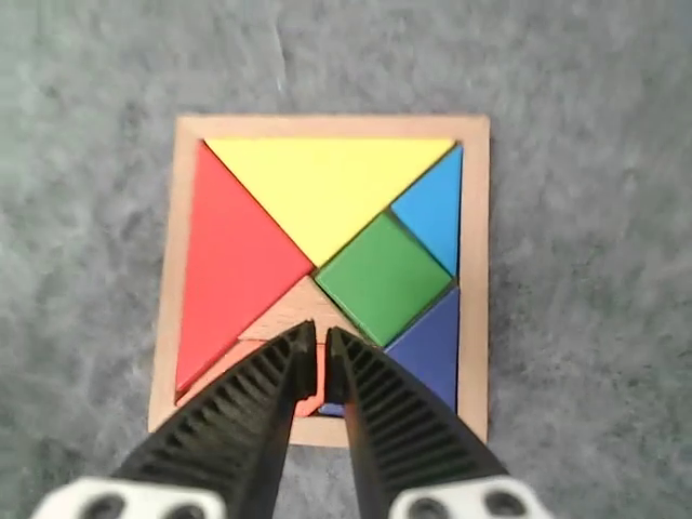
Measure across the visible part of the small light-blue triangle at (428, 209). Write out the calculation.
Physical span ~ 2.5 cm
Edges: (391, 208), (459, 210)
Span in pixels = sqrt((459 - 391)**2 + (210 - 208)**2) = 68 px
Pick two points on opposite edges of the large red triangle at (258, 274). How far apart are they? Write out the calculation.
Physical span ~ 4.7 cm
Edges: (186, 268), (300, 278)
Span in pixels = sqrt((300 - 186)**2 + (278 - 268)**2) = 114 px
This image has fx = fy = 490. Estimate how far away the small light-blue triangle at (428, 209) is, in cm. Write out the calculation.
Depth = focal length * physical span / span in pixels = 490 * 2.5 / 68 = 18.0 cm
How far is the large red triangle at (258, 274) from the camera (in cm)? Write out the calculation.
Depth = focal length * physical span / span in pixels = 490 * 4.7 / 114 = 20.2 cm
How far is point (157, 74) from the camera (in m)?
0.213
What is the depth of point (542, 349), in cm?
17.5
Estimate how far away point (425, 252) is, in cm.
18.2
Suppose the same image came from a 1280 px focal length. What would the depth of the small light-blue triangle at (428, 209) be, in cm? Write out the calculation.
Depth = focal length * physical span / span in pixels = 1280 * 2.5 / 68 = 47.1 cm
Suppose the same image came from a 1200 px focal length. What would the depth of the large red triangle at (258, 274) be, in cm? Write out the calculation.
Depth = focal length * physical span / span in pixels = 1200 * 4.7 / 114 = 49.5 cm
